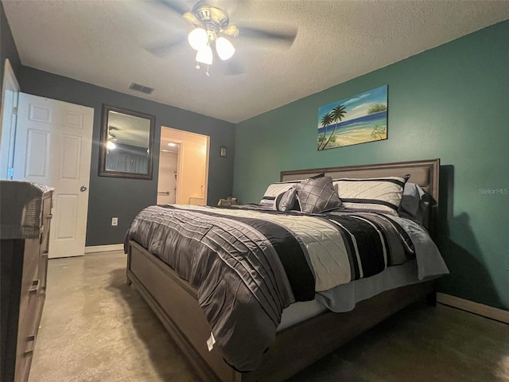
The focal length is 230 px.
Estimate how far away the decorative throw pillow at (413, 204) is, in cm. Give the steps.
Opposite edges: (413, 183), (414, 221)
True size ~ 32.9 cm
Size in pixels = sqrt((414 - 413)**2 + (221 - 183)**2) = 38 px
Distance = focal length * true size / size in pixels = 230 * 32.9 / 38 = 199.1 cm
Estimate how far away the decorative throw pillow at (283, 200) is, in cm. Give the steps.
Opposite edges: (290, 187), (290, 210)
True size ~ 23.5 cm
Size in pixels = 210 - 187 = 23 px
Distance = focal length * true size / size in pixels = 230 * 23.5 / 23 = 235.0 cm
